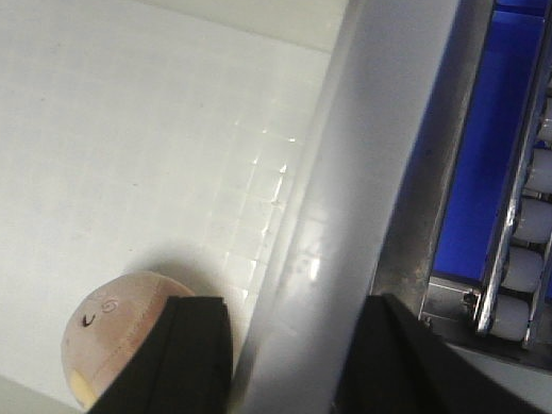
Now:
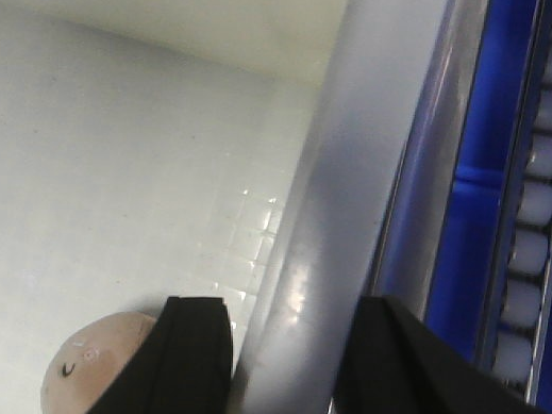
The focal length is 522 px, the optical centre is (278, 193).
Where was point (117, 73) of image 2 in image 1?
out of view
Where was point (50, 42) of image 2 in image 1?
out of view
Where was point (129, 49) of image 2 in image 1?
out of view
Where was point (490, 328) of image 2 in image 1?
[526, 148]
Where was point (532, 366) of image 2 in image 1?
out of view
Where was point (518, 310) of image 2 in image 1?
out of view
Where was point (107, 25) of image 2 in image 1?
out of view
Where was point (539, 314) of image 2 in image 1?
out of view
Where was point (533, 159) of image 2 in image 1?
out of view
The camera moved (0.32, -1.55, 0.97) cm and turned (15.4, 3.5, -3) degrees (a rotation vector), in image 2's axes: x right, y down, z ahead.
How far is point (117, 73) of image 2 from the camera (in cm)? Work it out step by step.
Same point in image 1: out of view, so can't triangulate
Depth ≈ 34.3 cm
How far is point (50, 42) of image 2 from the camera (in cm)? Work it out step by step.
Same point in image 1: out of view, so can't triangulate
Depth ≈ 35.8 cm
